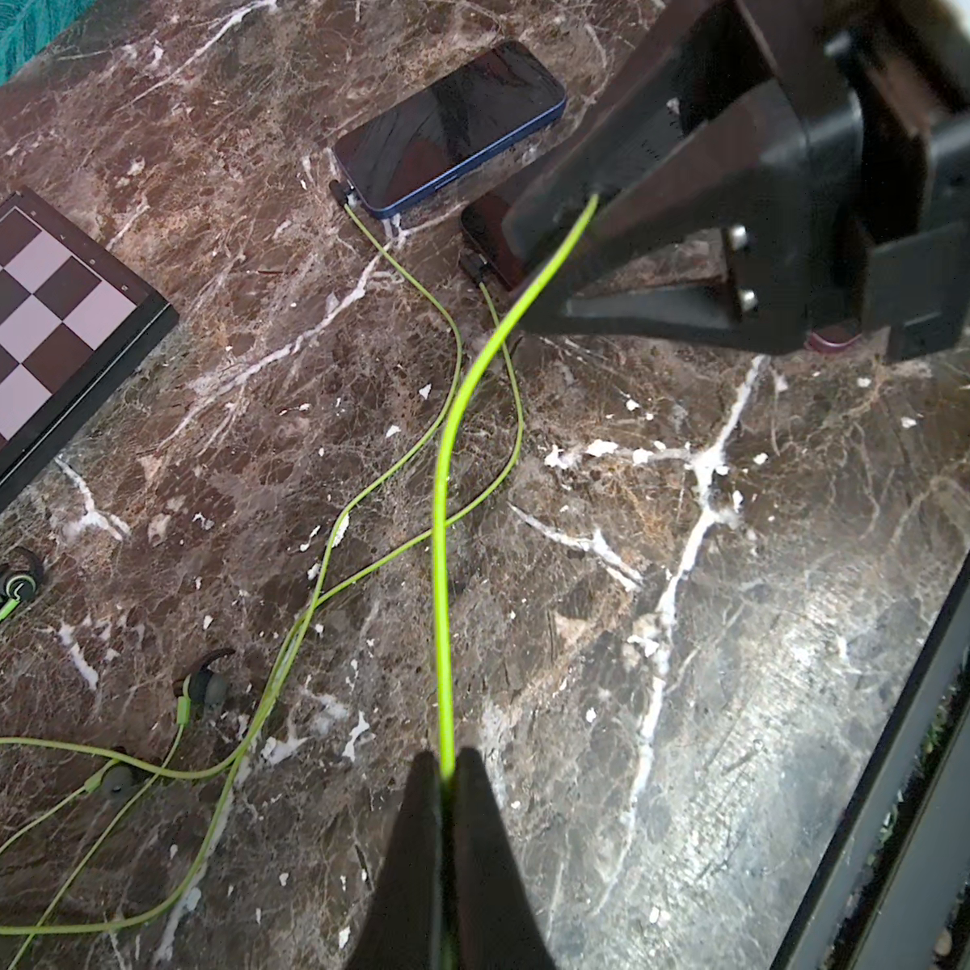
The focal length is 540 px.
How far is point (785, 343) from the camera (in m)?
0.152
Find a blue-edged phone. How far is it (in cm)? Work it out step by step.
Position in the image: (449, 125)
Opposite edges: (352, 185), (548, 71)
Apparent span = sqrt((548 - 352)**2 + (185 - 71)**2) = 227 px
Real span ~ 14.9 cm
Depth = focal length * real span / apparent span = 540 * 14.9 / 227 = 35.4 cm
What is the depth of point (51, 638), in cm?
28.5
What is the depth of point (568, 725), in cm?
24.3
